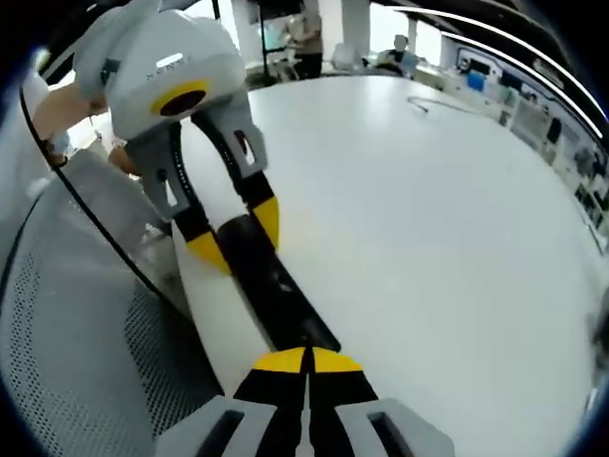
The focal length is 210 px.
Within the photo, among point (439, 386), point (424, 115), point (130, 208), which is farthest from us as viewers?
point (424, 115)

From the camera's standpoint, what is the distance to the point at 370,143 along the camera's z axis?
1.000 feet

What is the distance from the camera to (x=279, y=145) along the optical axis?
312mm

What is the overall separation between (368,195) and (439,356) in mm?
177

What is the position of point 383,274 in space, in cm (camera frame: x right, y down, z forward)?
(6.6, 3.8, 16.5)

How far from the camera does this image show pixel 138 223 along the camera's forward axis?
0.697 ft

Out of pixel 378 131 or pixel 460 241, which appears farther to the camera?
pixel 378 131

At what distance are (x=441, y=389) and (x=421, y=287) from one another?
90 millimetres

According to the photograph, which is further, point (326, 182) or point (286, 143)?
point (286, 143)

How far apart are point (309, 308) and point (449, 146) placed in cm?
38.8

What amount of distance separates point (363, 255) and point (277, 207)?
0.277 feet

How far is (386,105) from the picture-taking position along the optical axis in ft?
1.494

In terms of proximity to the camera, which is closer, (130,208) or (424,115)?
(130,208)

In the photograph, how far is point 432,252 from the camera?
17.5 cm

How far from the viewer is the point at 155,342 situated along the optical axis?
5.68 inches

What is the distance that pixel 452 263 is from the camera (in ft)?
0.542

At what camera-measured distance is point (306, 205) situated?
221mm

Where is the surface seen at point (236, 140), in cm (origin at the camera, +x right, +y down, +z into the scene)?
(-4.7, -6.2, 13.4)

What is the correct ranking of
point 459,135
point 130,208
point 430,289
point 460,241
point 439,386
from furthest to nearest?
point 459,135 → point 130,208 → point 460,241 → point 430,289 → point 439,386

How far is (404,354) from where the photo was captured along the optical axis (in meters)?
0.121

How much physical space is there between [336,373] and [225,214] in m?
0.197

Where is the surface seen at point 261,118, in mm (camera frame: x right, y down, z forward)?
(-92, -238, 405)

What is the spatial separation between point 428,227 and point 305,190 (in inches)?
5.52
